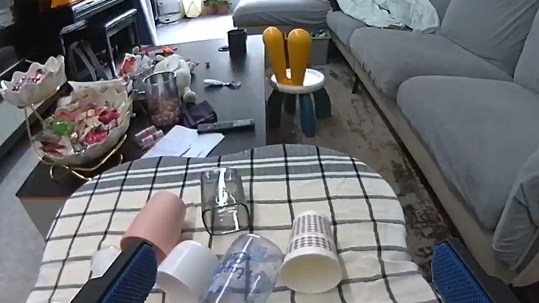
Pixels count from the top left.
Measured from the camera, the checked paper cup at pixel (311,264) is 36.0 cm away.
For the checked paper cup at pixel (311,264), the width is 6.0 cm.
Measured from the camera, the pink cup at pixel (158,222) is 40.6 cm away.
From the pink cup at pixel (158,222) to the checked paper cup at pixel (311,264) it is 20.5 cm.
